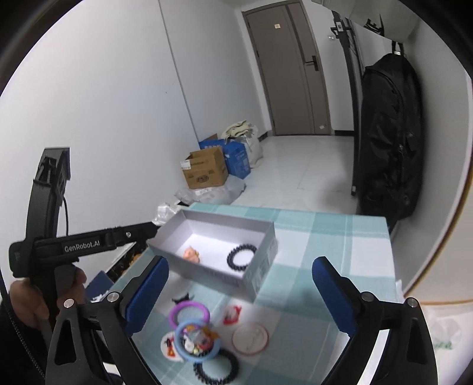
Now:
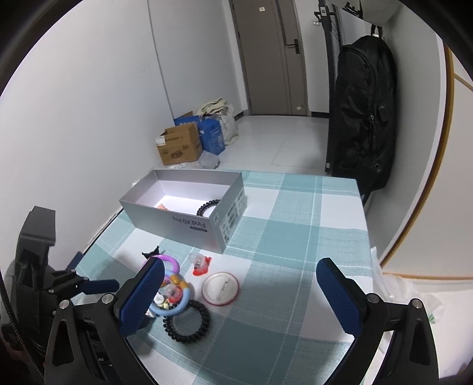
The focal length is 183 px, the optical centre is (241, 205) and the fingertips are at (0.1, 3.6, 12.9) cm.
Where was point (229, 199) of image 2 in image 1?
[261, 252]
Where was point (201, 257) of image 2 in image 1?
[232, 308]
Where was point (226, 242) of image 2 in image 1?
[256, 292]
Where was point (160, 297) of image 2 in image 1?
[191, 344]
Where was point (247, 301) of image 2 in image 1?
[275, 351]
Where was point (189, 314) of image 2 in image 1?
[219, 362]
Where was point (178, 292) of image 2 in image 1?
[208, 341]
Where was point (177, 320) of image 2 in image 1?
[207, 366]
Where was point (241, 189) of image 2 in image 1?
[273, 237]
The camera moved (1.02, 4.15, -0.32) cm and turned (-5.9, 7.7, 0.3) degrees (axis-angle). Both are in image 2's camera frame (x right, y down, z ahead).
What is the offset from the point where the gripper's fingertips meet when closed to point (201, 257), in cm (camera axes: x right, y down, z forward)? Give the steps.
Match in image 1: (232, 308)
Lens distortion: too large to triangulate
Estimated depth ≈ 20.5 cm
Right of the camera ≈ -4.6 cm
Down from the camera ≈ 6.1 cm
Offset = (right, down, depth) - fingertips = (-4.6, 6.1, 20.5) - (0.1, 3.6, 12.9) = (-4.7, 2.5, 7.6) cm
Between the fingers? no
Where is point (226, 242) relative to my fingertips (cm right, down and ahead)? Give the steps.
Match in image 1: (256, 292)
Lens distortion: too large to triangulate
Estimated depth ≈ 22.8 cm
Right of the camera = (x - centre x) * depth / focal length = (226 - 241) * 22.8 / 183 = -1.9 cm
Down from the camera = (y - centre y) * depth / focal length = (242 - 205) * 22.8 / 183 = 4.6 cm
Offset = (right, down, depth) - fingertips = (-1.9, 4.6, 22.8) - (0.1, 3.6, 12.9) = (-2.0, 1.0, 9.9) cm
Between the fingers? no
